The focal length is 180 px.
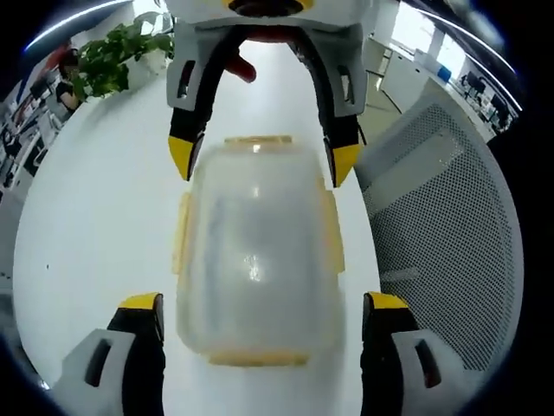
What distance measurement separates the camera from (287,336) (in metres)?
0.145

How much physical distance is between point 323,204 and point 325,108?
0.420ft

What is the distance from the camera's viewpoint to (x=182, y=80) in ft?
0.308

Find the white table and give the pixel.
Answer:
[105,217]

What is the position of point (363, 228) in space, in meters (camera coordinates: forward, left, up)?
(0.204, -0.114, -0.023)

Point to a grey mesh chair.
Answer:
[450,225]

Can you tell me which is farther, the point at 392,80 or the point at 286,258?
the point at 392,80

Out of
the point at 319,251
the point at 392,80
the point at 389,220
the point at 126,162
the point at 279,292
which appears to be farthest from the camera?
the point at 392,80

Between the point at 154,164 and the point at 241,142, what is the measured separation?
5.64 inches

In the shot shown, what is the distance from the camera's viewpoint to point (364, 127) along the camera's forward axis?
4.841 ft

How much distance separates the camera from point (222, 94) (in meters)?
0.322

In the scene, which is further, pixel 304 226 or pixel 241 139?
pixel 241 139

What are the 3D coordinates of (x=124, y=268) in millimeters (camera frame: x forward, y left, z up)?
(170, 188, -75)

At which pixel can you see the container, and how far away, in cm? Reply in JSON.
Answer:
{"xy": [255, 250], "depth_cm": 17.8}

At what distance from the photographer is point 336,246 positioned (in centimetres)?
19.4

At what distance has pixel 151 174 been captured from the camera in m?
0.231

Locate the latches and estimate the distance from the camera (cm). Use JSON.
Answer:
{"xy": [182, 230], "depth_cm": 19.4}

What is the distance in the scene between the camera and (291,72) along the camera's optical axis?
1.261ft

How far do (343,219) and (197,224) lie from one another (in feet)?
0.561

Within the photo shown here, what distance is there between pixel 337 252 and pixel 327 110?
0.146 meters

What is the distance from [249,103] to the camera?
1.002 ft

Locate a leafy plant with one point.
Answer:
(112, 56)
